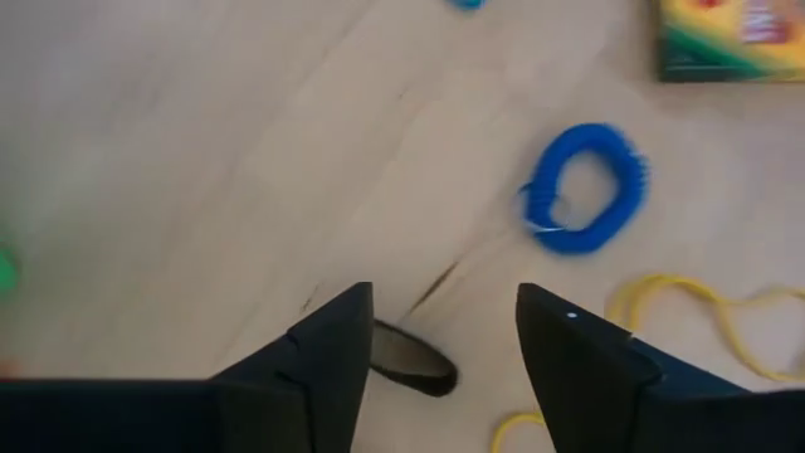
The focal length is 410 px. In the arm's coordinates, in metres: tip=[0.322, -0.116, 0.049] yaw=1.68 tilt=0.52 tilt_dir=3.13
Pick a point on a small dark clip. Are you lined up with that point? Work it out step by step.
Small dark clip: at (409, 359)
Going straight down, the gripper lands at: (422, 300)
Offset right in the image ≈ -0.006 m
Offset up in the image ≈ -0.024 m
Image right, in the arm's axes = (cos(yaw), sin(yaw)) = (cos(1.68), sin(1.68)) = (-0.109, 0.994)
Image up, in the arm's axes = (-sin(yaw), cos(yaw)) = (-0.994, -0.109)
Move = offset right · image right + offset up · image up = -0.006 · (-0.109, 0.994) + (-0.024) · (-0.994, -0.109) = (0.025, -0.003) m
New position = tip + move = (0.322, -0.116) + (0.025, -0.003) = (0.347, -0.119) m
Distance to move = √(0.025² + (-0.003)²) = 0.025 m
Lined up (within 0.02 m)? 0.025 ≥ 0.02, so no
